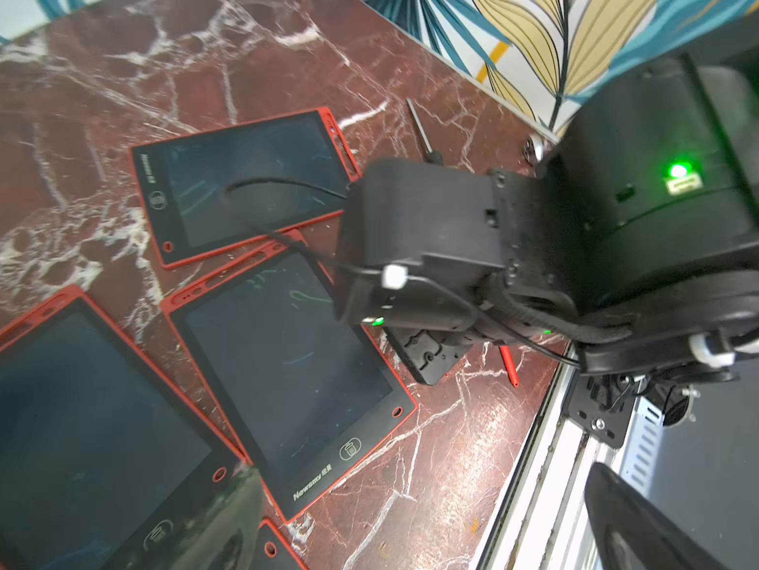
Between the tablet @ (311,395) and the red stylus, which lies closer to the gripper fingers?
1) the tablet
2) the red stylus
1) the tablet
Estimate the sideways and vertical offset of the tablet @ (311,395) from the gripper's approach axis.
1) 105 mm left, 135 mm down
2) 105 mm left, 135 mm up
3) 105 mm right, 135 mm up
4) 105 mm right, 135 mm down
1) 105 mm left, 135 mm down
